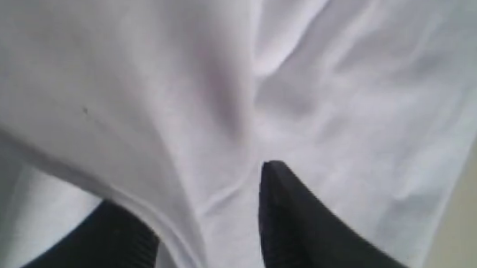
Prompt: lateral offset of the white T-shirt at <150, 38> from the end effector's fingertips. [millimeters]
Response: Probably 20 millimeters left.

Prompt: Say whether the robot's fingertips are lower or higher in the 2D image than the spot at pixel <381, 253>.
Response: In the 2D image, the robot's fingertips appear higher than the spot at pixel <381, 253>.

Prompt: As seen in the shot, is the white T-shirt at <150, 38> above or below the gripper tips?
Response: The white T-shirt at <150, 38> appears above the gripper tips in the shot.

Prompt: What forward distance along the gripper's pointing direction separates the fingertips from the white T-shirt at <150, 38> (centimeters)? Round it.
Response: 4 centimeters more.

